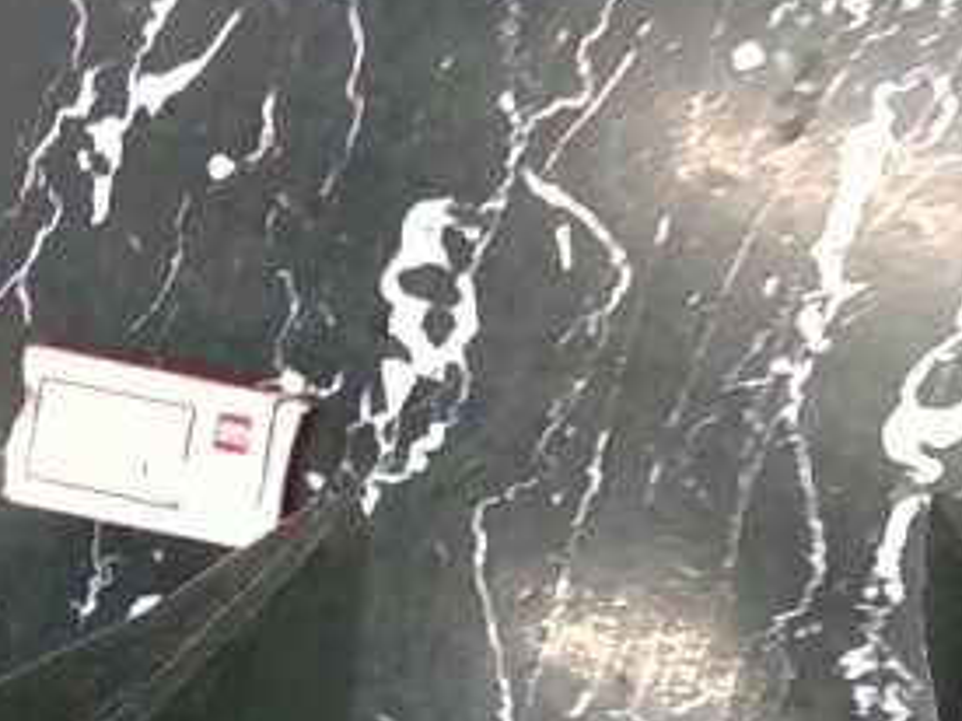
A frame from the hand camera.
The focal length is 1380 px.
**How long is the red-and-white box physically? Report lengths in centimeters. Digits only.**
7.1

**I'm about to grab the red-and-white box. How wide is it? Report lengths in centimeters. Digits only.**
3.8

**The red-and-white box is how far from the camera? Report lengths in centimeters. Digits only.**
34.0

